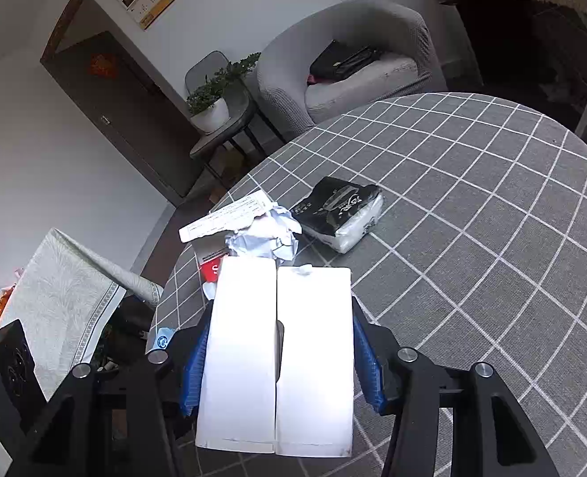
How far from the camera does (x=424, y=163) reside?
216 millimetres

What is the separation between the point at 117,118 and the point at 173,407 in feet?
8.815

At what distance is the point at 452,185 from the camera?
18.3 centimetres

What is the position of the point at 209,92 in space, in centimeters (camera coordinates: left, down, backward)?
(41.0, -72.8, -117.3)

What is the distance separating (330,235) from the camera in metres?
0.191

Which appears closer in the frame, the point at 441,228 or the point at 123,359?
the point at 441,228

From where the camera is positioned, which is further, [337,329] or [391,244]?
[391,244]

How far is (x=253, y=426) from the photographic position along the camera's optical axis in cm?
7.6

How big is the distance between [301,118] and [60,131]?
6.532 ft

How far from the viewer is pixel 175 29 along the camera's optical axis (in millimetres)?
1207

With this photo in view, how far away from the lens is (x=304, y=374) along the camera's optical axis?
0.292 feet

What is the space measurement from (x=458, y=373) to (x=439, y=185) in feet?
0.517

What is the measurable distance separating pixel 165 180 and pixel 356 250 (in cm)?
252.6

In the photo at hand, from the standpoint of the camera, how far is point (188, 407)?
0.068m

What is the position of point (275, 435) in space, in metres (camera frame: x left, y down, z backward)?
(0.005, 0.066, -0.075)

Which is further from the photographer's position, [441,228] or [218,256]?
[218,256]

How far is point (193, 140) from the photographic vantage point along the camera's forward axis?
267.7 cm
